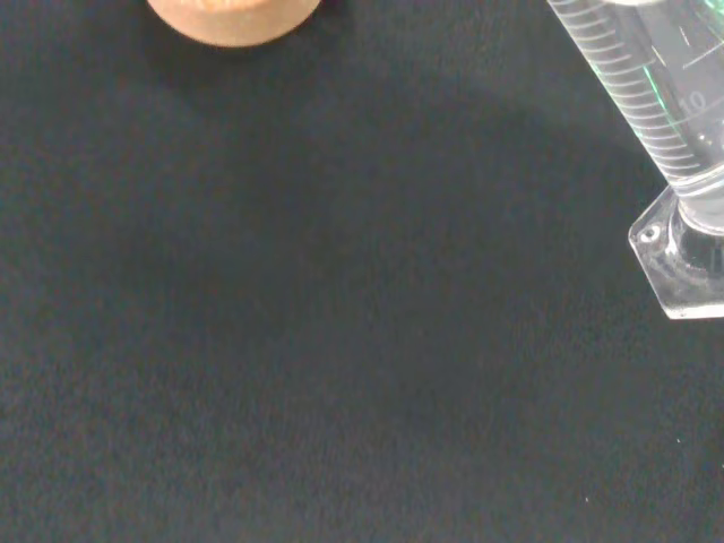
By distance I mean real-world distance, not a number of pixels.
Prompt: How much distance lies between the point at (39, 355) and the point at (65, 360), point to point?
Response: 0.9 cm

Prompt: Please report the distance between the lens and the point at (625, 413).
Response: 25.3 cm

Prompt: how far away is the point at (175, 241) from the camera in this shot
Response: 25.7 cm

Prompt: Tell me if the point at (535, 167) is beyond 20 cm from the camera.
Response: Yep

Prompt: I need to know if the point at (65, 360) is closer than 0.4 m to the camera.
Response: Yep

